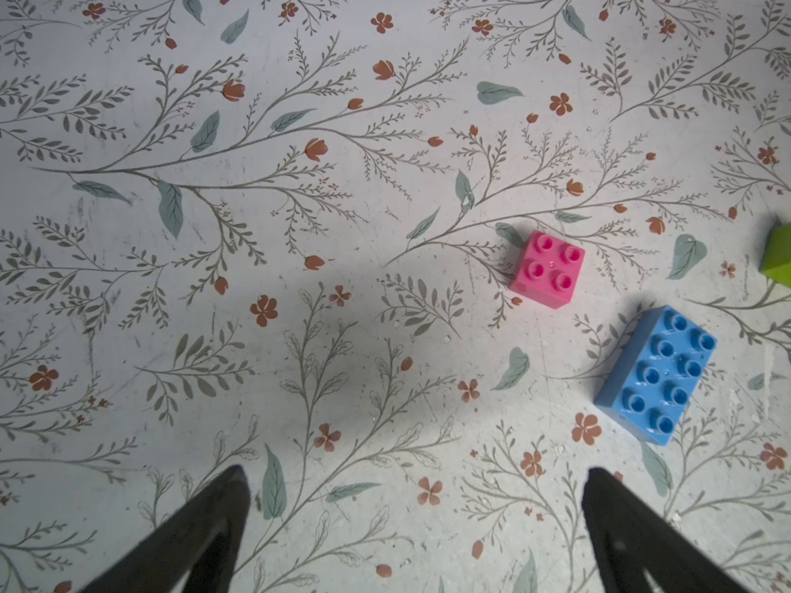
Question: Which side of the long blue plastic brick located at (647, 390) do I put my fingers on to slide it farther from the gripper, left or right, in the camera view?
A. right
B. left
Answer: B

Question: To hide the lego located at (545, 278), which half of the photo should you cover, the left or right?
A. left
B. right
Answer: B

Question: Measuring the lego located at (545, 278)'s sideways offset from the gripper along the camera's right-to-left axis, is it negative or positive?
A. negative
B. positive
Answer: A

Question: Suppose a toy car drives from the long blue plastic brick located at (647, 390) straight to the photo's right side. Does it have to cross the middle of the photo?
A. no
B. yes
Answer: A

